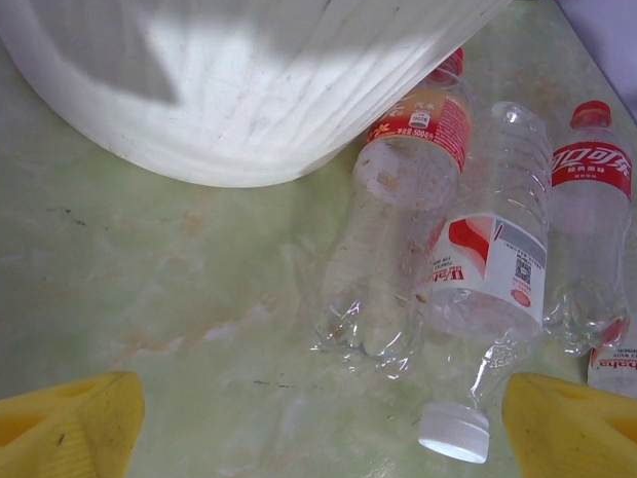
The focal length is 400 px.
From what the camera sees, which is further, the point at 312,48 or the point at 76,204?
the point at 76,204

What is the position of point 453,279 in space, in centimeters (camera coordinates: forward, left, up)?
(20.6, -6.9, -2.0)

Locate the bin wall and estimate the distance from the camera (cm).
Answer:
(246, 87), 13.7 cm

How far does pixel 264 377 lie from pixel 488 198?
15.5 centimetres

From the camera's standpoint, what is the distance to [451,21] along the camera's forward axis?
5.02 inches

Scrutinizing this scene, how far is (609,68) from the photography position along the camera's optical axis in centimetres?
54.2

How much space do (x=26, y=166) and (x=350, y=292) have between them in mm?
159

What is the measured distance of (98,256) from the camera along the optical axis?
0.183m

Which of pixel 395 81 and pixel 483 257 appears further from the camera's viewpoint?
pixel 483 257

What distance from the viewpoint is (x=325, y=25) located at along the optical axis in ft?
0.369

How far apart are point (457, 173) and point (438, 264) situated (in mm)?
53

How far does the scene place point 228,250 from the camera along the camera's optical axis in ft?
0.695

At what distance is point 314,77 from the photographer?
13.5cm

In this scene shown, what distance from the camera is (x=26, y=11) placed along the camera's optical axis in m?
0.139

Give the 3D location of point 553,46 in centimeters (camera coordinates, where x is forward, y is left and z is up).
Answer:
(47.1, -27.6, 22.6)

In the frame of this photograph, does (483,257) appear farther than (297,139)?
Yes

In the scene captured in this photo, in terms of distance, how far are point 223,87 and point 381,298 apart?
10.8 centimetres

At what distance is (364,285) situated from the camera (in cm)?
18.3
